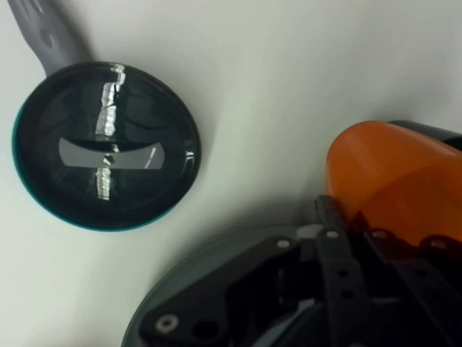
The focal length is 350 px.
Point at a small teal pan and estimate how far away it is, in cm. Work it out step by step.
Location: (108, 147)
Opposite edges: (29, 193), (120, 64)
Size in the image = sqrt((120 - 29)^2 + (193 - 64)^2) = 158 px
Real size ≈ 10.4 cm
Depth = focal length * real size / size in the image = 350 * 10.4 / 158 = 23.0 cm
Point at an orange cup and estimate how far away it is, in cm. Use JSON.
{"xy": [405, 164], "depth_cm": 15.2}
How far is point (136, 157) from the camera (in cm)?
24.3
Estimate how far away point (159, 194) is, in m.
0.262
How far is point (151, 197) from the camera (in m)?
0.262
